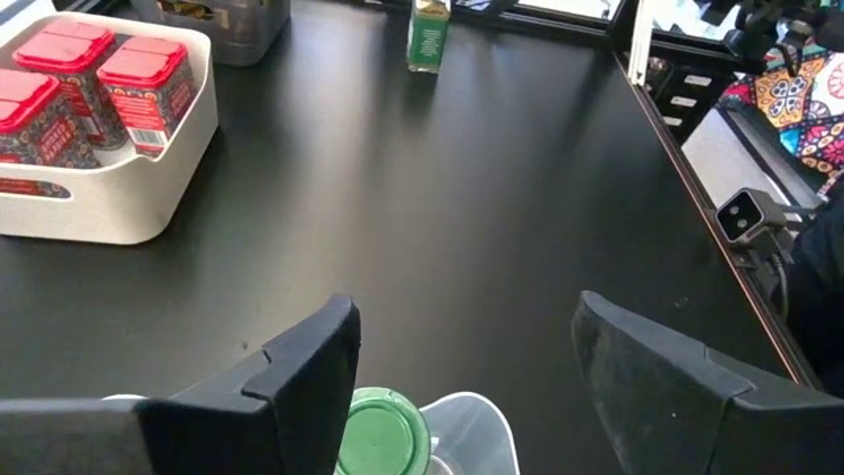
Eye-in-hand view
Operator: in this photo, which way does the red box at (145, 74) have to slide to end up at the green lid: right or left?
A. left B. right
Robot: B.
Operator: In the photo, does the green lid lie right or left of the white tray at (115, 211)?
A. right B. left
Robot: A.
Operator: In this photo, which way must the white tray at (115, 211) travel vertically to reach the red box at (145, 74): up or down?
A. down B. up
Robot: B.
